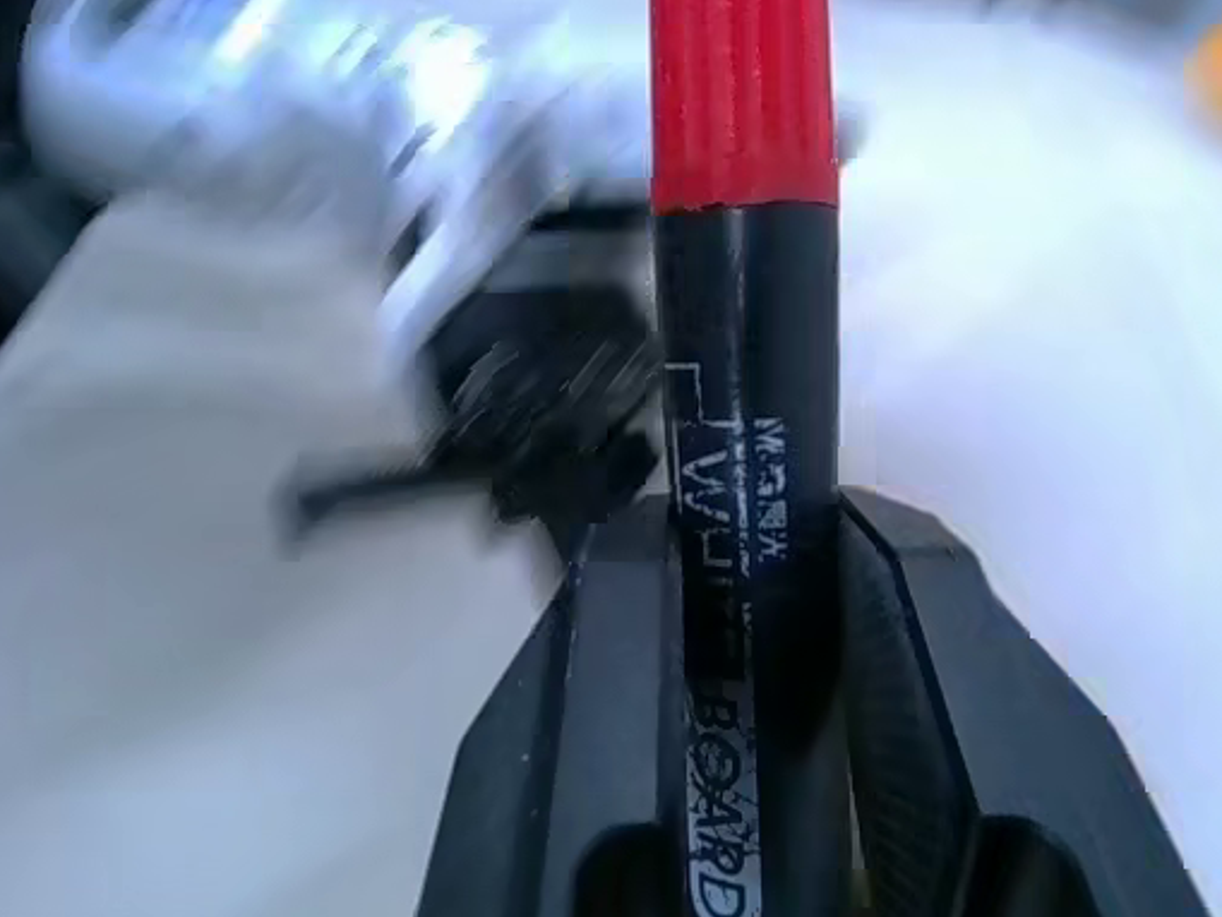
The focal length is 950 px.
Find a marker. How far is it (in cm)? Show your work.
Location: (747, 171)
Edge pixels: (668, 448), (836, 444)
Span in pixels = √((836 - 668)² + (448 - 444)²) = 168 px
Real span ≈ 1.6 cm
Distance = focal length × real span / span in pixels = 950 × 1.6 / 168 = 9.0 cm
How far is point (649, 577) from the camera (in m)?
0.079
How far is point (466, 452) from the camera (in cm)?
20.8
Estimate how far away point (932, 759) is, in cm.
6.4
